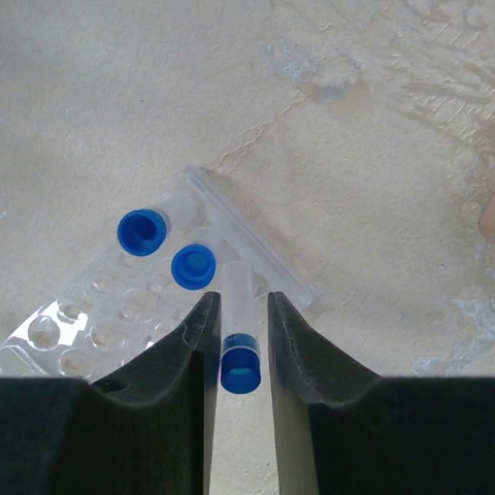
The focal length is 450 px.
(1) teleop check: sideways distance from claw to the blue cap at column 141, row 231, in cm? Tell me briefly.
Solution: Probably 2.9 centimeters to the left.
